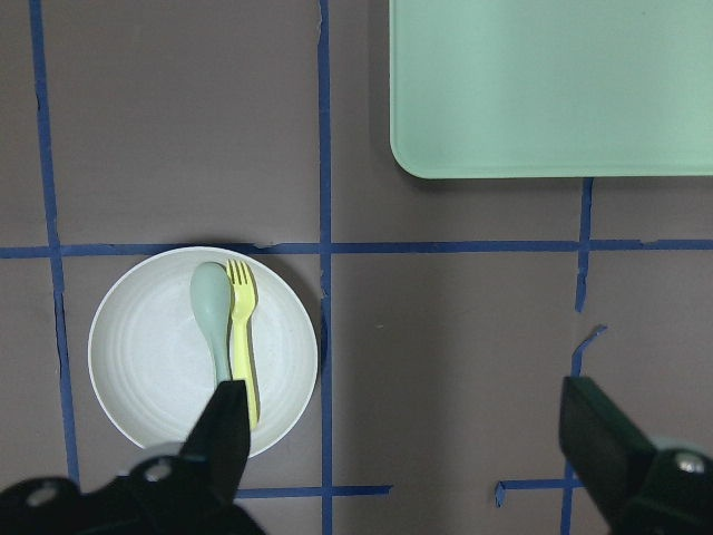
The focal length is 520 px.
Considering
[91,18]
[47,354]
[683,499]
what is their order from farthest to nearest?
[47,354] → [91,18] → [683,499]

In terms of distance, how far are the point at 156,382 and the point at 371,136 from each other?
30.2 cm

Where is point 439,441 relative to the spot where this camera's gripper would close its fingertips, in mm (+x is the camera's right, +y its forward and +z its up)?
(61, 348, -133)

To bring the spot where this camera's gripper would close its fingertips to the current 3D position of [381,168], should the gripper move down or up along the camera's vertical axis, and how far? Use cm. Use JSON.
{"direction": "up", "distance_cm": 12.5}

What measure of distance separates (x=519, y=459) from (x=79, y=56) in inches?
21.47

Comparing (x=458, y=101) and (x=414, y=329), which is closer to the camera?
(x=458, y=101)

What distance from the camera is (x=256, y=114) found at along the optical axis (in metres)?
0.455

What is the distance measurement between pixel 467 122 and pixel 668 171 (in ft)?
0.624

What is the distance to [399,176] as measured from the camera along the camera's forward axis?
46.9 cm

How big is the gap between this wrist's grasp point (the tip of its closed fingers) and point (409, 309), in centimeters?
32.9

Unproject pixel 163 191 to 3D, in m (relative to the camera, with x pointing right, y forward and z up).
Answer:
(-0.179, 0.462, 0.066)

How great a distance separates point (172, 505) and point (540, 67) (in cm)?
46.7

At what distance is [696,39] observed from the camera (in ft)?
1.510

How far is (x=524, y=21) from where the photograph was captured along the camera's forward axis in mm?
452

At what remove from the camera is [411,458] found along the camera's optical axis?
0.509 meters

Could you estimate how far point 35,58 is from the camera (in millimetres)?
439

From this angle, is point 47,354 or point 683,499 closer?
point 683,499

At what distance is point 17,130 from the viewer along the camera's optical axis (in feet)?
1.466

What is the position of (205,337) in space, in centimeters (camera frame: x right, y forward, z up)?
(-14.5, 47.2, -6.5)

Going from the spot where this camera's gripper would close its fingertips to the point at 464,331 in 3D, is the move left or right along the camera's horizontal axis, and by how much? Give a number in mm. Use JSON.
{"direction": "right", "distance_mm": 81}

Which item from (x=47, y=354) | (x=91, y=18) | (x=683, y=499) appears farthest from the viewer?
(x=47, y=354)

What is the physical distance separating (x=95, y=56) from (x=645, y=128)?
487 millimetres

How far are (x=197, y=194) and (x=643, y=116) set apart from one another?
0.406m

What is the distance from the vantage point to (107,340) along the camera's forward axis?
466 millimetres

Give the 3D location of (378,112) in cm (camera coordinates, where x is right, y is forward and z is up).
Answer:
(1.1, 45.9, 13.5)

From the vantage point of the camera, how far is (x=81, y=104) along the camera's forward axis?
44.7 centimetres
